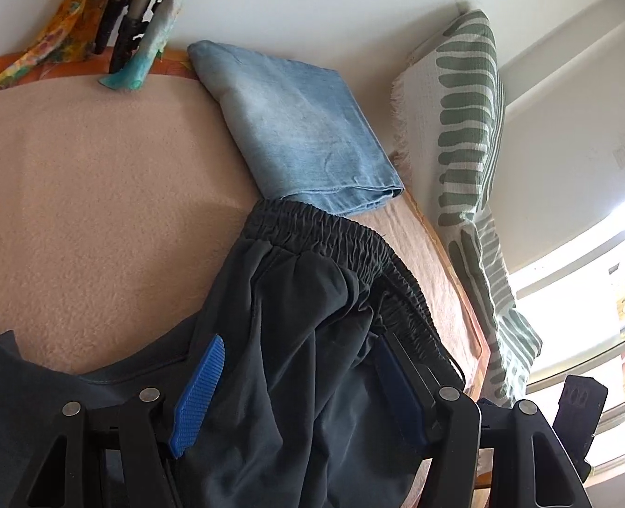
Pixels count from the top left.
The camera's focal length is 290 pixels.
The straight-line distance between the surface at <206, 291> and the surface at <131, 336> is 58 mm.
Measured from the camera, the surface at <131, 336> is 130 mm away.
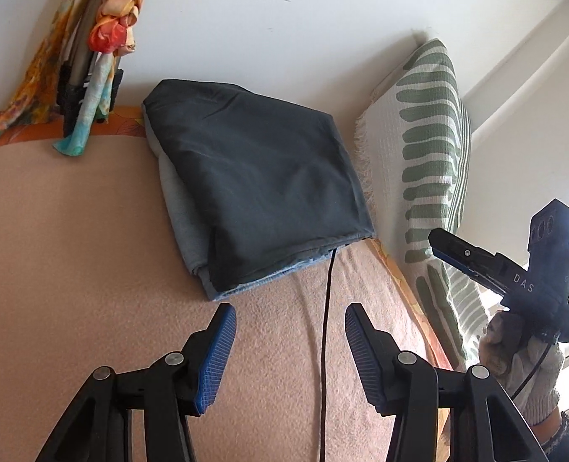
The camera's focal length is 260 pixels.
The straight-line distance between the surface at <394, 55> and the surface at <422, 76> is 84 mm.
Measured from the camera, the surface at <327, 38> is 345 mm away.
